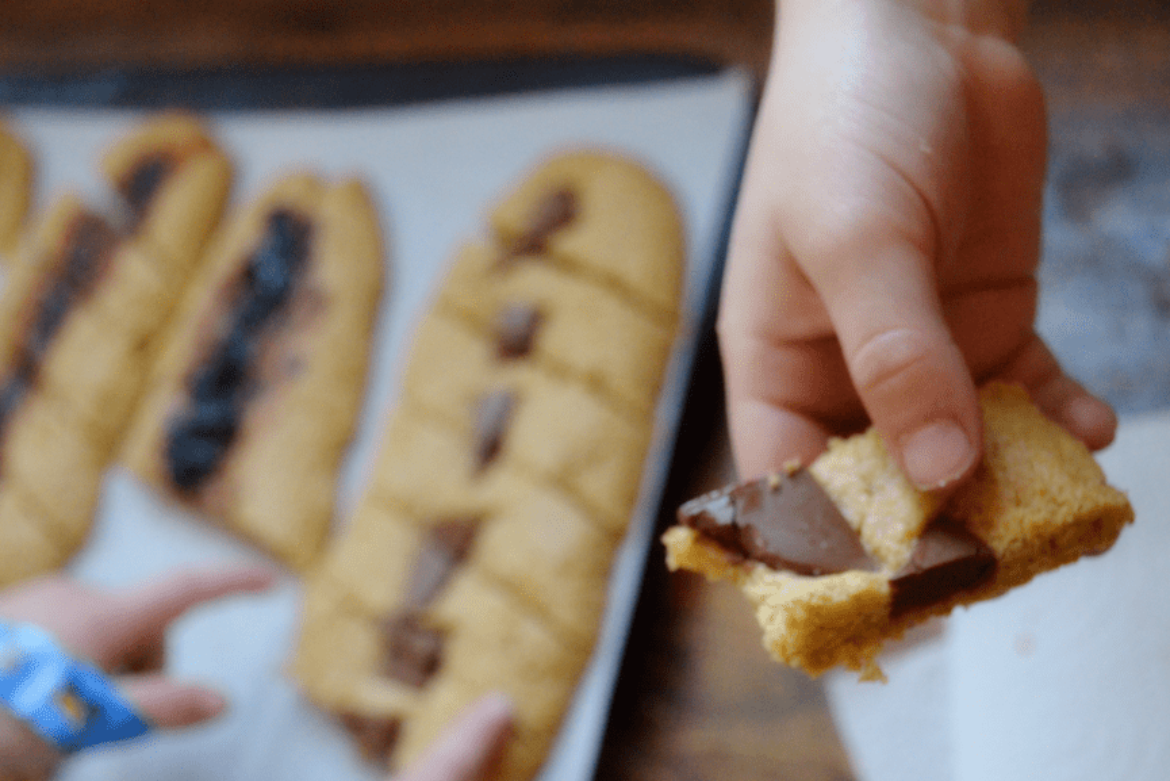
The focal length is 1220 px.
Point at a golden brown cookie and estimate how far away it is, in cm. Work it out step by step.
Pixel: (503, 479)
Endpoints: (403, 762), (614, 159)
Apparent size = √((614 - 403)² + (762 - 159)²) = 639 px
Actual size ≈ 18.6 cm
Distance from the camera = focal length · actual size / apparent size = 1220 · 18.6 / 639 = 35.5 cm
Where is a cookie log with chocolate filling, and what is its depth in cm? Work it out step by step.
Pixel: (896, 536)
Endpoints: (671, 566), (1111, 486)
Apparent size = √((1111 - 671)² + (566 - 486)²) = 447 px
Actual size ≈ 8.1 cm
Distance from the camera = focal length · actual size / apparent size = 1220 · 8.1 / 447 = 22.1 cm
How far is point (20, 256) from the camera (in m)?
0.479
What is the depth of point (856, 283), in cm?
21.4
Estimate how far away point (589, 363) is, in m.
0.355
